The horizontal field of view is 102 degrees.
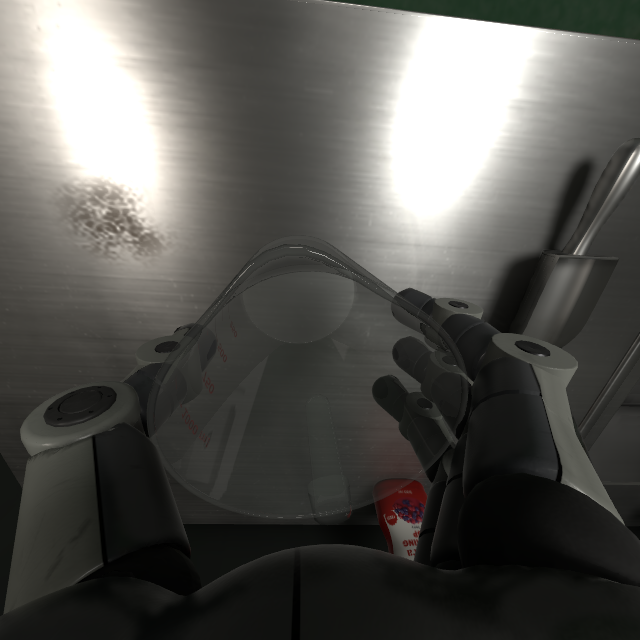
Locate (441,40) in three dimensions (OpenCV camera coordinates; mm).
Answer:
(89, -205, 190)

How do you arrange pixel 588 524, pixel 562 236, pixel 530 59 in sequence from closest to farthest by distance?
pixel 588 524
pixel 530 59
pixel 562 236

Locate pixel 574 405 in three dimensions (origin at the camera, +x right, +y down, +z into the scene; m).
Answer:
(0.337, 0.113, 0.343)

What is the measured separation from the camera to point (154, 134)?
208 mm

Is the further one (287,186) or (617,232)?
(617,232)

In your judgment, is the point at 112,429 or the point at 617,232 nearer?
the point at 112,429

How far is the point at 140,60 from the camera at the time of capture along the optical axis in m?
0.189

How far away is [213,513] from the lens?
1.357ft

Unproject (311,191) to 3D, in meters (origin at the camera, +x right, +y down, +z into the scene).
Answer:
(-0.007, -0.113, 0.228)

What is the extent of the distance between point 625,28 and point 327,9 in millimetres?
1450

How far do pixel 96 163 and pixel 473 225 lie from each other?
1.094 ft

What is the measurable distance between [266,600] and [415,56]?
290mm

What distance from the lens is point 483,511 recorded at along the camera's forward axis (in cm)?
4.2

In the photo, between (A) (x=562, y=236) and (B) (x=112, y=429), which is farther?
(A) (x=562, y=236)

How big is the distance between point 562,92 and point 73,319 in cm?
48.8

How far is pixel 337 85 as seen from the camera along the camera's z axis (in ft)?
0.652

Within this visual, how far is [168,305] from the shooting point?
267mm

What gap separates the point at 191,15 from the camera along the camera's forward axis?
0.180 metres

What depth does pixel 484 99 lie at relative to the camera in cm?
20.5

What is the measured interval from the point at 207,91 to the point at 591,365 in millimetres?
491

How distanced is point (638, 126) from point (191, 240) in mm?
396

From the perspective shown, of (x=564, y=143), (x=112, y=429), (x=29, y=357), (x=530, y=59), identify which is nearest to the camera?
(x=112, y=429)

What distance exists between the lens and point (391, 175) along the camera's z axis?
0.225 meters
